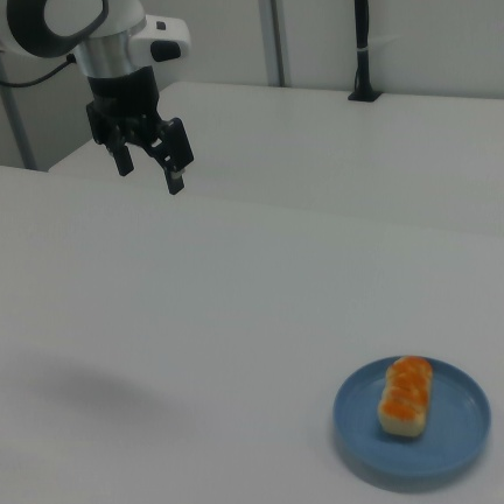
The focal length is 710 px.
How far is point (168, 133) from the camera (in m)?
0.825
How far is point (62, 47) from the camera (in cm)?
69.5
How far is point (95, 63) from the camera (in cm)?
77.6
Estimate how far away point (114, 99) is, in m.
0.810
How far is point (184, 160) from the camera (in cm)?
85.5
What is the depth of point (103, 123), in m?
0.909
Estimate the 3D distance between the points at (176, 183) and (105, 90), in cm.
14.6
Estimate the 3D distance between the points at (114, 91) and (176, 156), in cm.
10.3
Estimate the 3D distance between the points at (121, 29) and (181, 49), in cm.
6.8
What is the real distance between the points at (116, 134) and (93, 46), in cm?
14.2
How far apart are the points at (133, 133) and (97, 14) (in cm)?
17.4
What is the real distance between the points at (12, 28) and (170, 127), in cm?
21.9
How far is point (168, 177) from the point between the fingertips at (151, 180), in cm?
5.7
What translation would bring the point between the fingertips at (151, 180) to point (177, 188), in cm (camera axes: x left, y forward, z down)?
-4.0, -4.0, 1.4
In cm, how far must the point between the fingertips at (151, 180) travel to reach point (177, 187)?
5.8
